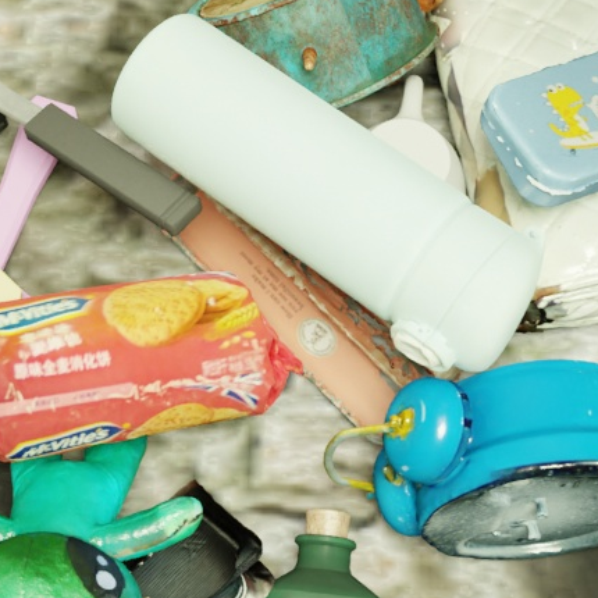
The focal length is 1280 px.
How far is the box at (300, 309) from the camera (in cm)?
65.1
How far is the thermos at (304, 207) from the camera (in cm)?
56.9
